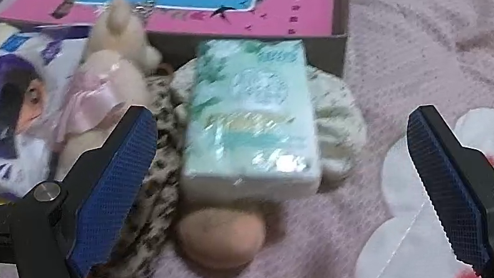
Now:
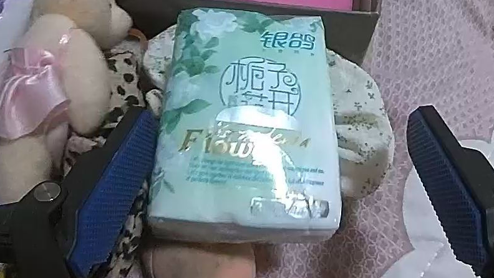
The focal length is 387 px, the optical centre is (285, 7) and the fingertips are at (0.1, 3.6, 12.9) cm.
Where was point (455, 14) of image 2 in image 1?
[420, 34]
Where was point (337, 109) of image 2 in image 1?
[317, 104]
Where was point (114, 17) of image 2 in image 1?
[149, 53]
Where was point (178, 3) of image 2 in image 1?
[196, 41]
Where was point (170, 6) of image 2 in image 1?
[189, 46]
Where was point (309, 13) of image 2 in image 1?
[293, 39]
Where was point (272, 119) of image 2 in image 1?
[267, 106]
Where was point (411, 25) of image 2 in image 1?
[382, 47]
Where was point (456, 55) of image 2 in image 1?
[421, 66]
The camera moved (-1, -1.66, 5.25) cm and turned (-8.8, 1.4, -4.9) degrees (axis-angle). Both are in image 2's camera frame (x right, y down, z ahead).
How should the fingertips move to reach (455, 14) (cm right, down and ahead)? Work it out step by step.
In image 1: (420, 34)
Lens distortion: too large to triangulate
Estimated depth ≈ 20.4 cm
Right of the camera ≈ 9.6 cm
Down from the camera ≈ 0.3 cm
Offset = (right, down, depth) - fingertips = (9.6, 0.3, 20.4) - (0.1, 3.6, 12.9) = (9.5, -3.3, 7.5) cm
Would closing now pinch that exact spot? no
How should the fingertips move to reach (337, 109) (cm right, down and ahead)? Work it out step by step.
In image 1: (317, 104)
Lens distortion: small
Without the rotation = (317, 104) rotated by (8.8, -1.4, 4.9) degrees = (301, 45)
Parallax in y = 45 - 109 = -64 px
Pixels from centre = 45 - 7 = 38 px
Depth = (focal length * move down - pixels from centre * move ahead) / parallax = (387 * (-1.66) - 38 * 5.25) / (-64) = (-642.42 - 199.5) / (-64) = -841.92 / (-64) = 13.2 cm
Right of the camera = (x - centre x) * depth / focal length = (337 - 285) * 13.2 / 387 = 1.8 cm
Down from the camera = (y - centre y) * depth / focal length = (109 - 7) * 13.2 / 387 = 3.5 cm
Offset = (right, down, depth) - fingertips = (1.8, 3.5, 13.2) - (0.1, 3.6, 12.9) = (1.7, -0.1, 0.3) cm
Would closing now pinch that exact spot? yes
